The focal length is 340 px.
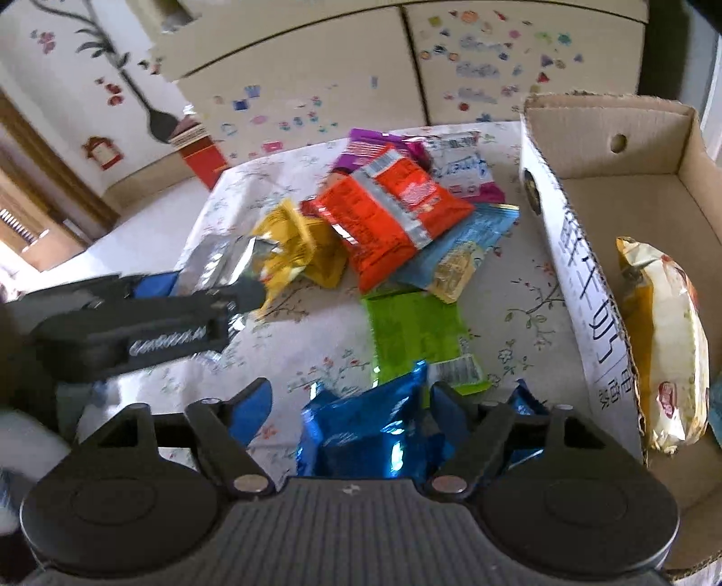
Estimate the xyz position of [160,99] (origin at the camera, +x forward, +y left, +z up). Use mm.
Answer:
(737, 571, 623)

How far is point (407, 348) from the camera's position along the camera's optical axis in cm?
19.9

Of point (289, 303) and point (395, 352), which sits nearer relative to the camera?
point (395, 352)

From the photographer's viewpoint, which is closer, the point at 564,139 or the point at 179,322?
the point at 179,322

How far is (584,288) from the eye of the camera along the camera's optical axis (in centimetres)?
15.2

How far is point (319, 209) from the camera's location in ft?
0.787

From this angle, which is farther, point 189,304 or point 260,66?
point 260,66

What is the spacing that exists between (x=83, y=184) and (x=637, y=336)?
153.0 centimetres

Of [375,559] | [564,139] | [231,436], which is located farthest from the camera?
[564,139]

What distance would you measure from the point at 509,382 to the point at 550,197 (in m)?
0.118

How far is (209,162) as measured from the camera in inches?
23.66

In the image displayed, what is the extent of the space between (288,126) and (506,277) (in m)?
0.300

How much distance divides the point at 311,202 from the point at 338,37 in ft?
0.596

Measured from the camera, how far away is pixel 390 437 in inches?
4.54

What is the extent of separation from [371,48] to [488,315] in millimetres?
273

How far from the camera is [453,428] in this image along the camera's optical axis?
0.100 metres

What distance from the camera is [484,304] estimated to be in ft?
0.685

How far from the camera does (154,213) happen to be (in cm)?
98.9

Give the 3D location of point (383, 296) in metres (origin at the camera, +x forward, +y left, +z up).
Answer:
(0.222, -0.021, 0.008)

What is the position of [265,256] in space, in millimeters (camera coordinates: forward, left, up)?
(204, 54, 32)

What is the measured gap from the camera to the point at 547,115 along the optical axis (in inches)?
6.99

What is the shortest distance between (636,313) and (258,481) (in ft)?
0.621

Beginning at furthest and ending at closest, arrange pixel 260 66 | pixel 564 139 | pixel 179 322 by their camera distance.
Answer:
pixel 260 66
pixel 564 139
pixel 179 322
